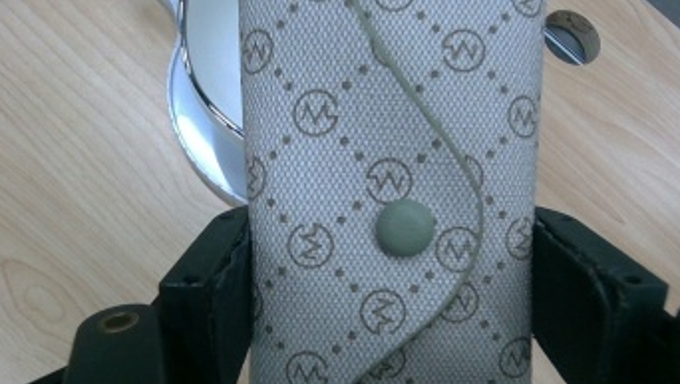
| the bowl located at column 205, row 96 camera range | 20.1 cm |
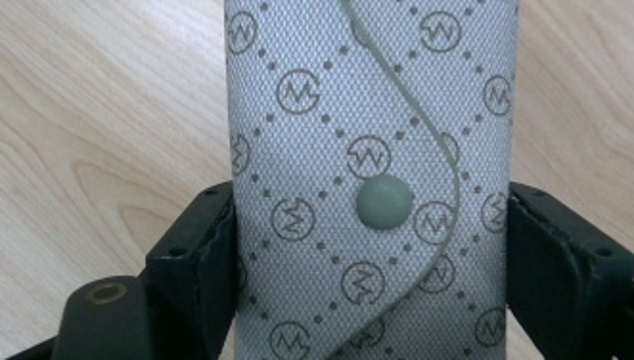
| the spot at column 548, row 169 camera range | 19.9 cm |
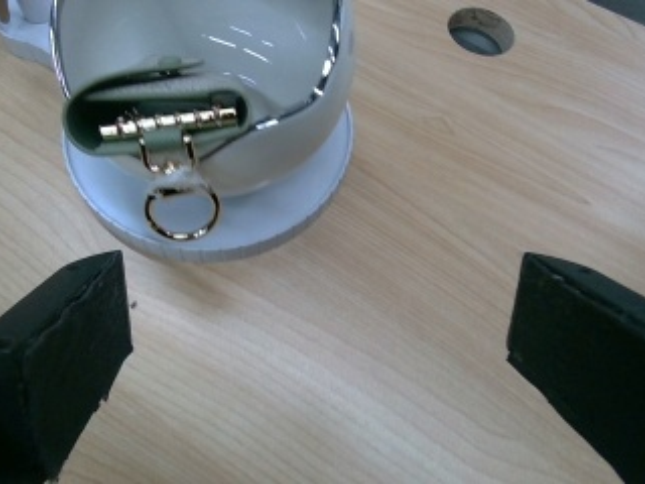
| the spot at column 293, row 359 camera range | 21.7 cm |
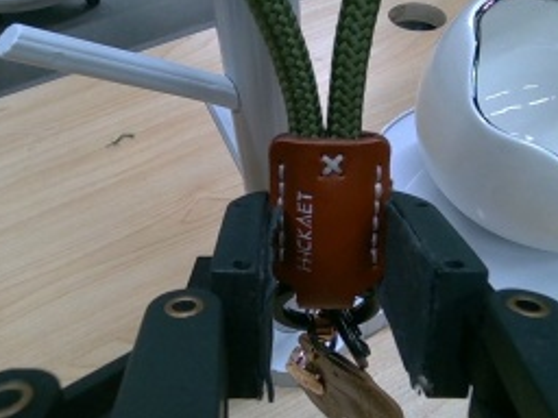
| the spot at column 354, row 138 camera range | 9.0 cm |
